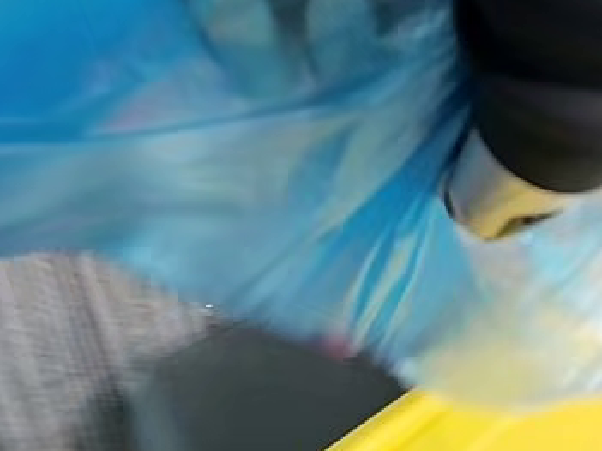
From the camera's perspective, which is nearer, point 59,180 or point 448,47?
point 448,47

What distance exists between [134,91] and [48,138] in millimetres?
18

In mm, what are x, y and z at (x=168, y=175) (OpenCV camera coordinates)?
(-23, -9, 101)

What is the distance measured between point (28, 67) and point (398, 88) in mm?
61

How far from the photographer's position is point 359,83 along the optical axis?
3.24 inches

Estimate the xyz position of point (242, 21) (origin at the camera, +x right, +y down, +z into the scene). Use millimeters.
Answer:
(-9, -32, 83)

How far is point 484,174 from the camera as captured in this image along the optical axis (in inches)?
2.91

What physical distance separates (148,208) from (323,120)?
3.9 cm

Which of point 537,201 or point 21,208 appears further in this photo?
point 21,208

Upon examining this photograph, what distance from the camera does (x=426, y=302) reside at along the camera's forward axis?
0.11 meters

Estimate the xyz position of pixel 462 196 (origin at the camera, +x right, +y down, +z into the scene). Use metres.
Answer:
(0.026, -0.005, 0.082)

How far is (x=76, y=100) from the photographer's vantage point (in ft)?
0.31

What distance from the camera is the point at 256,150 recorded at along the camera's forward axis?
9.4cm

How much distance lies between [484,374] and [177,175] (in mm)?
85

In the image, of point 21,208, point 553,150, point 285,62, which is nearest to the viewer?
point 553,150

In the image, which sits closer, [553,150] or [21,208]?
[553,150]

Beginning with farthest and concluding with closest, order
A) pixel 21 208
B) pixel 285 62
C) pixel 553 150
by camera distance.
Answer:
1. pixel 21 208
2. pixel 285 62
3. pixel 553 150

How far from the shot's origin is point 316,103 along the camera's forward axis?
8.6 cm

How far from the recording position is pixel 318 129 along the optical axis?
0.292 feet

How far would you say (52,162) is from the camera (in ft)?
0.33

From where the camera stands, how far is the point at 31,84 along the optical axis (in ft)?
0.31

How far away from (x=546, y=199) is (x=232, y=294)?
68mm

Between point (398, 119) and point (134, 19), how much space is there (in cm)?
4.5
